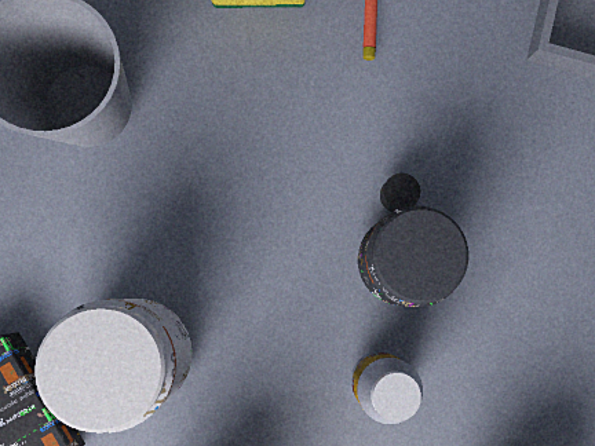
range to the jar seen at <112, 364>: 49.5 centimeters
the spot at pixel <478, 176> z distance from camera: 63.0 centimeters
the spot at pixel <91, 54> distance from lens: 60.5 centimeters
nearer of the cap seen at <400, 192> and the bottle seen at <386, 387>: the bottle
distance camera to the spot at pixel <389, 361>: 54.5 centimeters
the spot at pixel <91, 103> distance from lens: 62.6 centimeters
the spot at pixel <300, 190> camera range: 62.7 centimeters
depth to the spot at pixel <164, 172>: 62.7 centimeters
